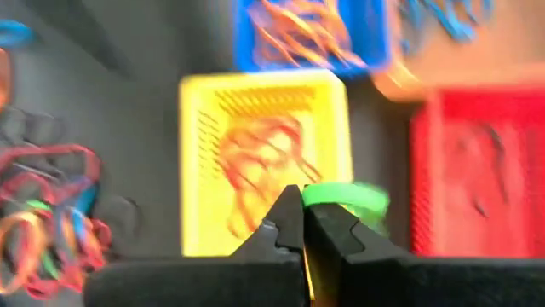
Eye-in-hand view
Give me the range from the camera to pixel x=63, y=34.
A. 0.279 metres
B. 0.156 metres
A.
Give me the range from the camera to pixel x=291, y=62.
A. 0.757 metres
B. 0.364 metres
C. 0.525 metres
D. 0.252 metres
D.
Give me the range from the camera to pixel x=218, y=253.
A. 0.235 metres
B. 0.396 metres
A.
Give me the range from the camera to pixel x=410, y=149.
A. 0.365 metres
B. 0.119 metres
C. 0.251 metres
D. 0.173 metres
C.
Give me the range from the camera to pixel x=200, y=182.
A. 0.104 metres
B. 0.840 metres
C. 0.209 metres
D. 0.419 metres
C.
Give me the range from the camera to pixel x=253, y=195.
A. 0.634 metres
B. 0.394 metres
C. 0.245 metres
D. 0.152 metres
C.
